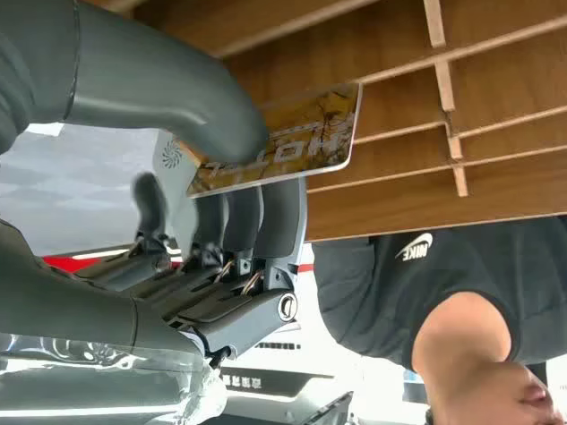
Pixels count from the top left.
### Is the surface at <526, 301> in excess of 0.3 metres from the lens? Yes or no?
yes

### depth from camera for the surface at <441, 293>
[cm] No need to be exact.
about 57 centimetres

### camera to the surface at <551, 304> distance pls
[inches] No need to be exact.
about 23 inches

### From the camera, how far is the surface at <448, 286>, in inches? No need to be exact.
about 22 inches

